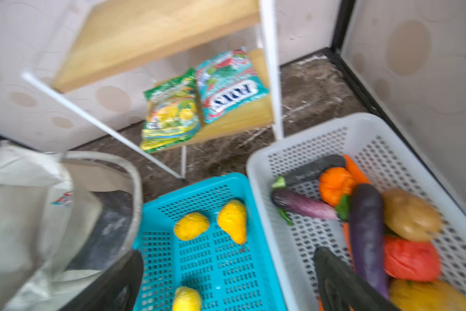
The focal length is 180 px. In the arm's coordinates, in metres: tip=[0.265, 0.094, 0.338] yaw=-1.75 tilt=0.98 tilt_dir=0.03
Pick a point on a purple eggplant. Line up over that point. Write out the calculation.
Purple eggplant: pixel (367, 232)
Spot straight below the gripper: (268, 255)
Offset right in the picture ≈ 0.154 m
Offset up in the picture ≈ 0.028 m
Picture right, in the arm's axes = (cos(yaw), sin(yaw)) = (cos(-1.75), sin(-1.75)) = (-0.178, -0.984)
Picture up, in the arm's axes = (-sin(yaw), cos(yaw)) = (0.984, -0.178)
Move = offset right × picture right + offset up × picture up = 0.154 × (-0.178, -0.984) + 0.028 × (0.984, -0.178) = (0.000, -0.157) m
Target = tip + move = (0.265, 0.094) + (0.000, -0.157) = (0.265, -0.063) m
Distance to move = √(0.000² + (-0.157)²) = 0.157 m
Lined up before the move (within 0.02 m)? 0.157 ≥ 0.02, so no
